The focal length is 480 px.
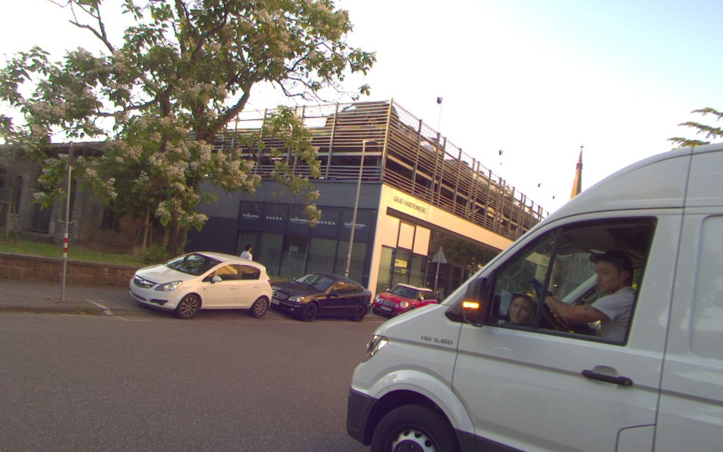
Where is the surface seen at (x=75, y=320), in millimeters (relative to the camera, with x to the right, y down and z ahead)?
(-5463, 1726, 8925)

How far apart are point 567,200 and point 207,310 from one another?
10230mm

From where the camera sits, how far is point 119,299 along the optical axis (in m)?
11.9

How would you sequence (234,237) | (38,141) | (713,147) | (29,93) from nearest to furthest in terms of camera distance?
1. (713,147)
2. (38,141)
3. (29,93)
4. (234,237)

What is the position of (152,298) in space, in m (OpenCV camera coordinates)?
(-4.74, 1.59, 10.66)

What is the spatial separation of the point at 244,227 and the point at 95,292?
50.8 ft

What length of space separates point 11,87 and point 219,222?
18161 mm

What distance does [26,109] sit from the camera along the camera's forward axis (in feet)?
33.3

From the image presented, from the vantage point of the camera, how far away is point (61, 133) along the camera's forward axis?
10.2 meters

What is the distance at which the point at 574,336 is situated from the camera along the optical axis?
3.42m

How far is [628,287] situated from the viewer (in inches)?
121

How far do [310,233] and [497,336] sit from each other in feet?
73.1

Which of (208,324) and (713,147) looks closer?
(713,147)

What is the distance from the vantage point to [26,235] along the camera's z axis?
29.2 m

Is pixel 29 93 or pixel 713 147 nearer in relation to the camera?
pixel 713 147

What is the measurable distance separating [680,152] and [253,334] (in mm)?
8958

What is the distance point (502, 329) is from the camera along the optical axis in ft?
10.4

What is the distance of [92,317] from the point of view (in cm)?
969

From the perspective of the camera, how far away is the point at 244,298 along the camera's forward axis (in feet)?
41.4

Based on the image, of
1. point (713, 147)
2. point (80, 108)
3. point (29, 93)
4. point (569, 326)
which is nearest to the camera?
point (713, 147)

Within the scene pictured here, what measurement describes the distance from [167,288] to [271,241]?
23.1 metres

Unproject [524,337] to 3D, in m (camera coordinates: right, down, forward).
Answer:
(1.01, 0.67, 3.00)

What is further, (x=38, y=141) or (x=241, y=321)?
(x=241, y=321)
